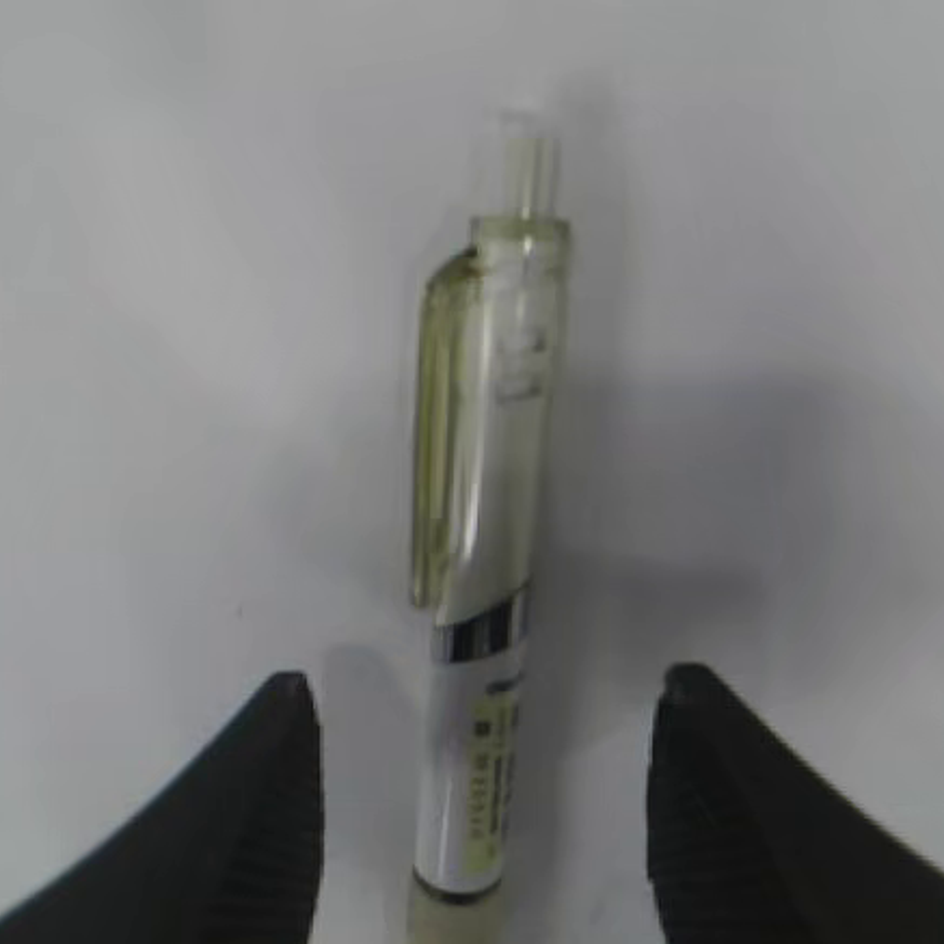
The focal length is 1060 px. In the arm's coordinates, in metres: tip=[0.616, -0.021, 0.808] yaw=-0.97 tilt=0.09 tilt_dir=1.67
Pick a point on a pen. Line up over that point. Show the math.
Pen: pixel (484, 627)
Spot straight below the gripper: (480, 670)
Gap right in the image ≈ 0.000 m
Gap up in the image ≈ 0.006 m
Image right, in the arm's axes = (cos(yaw), sin(yaw)) = (cos(-0.97), sin(-0.97)) = (0.565, -0.825)
Image up, in the arm's axes = (-sin(yaw), cos(yaw)) = (0.825, 0.565)
Move = gap right * image right + gap up * image up = 0.000 * (0.565, -0.825) + 0.006 * (0.825, 0.565) = (0.005, 0.003) m
Target = tip + move = (0.616, -0.021) + (0.005, 0.003) = (0.621, -0.018) m
Distance to move = sqrt(0.005^2 + 0.003^2) = 0.006 m
Lined up before the move (within 0.02 m)? 0.006 < 0.02, so yes
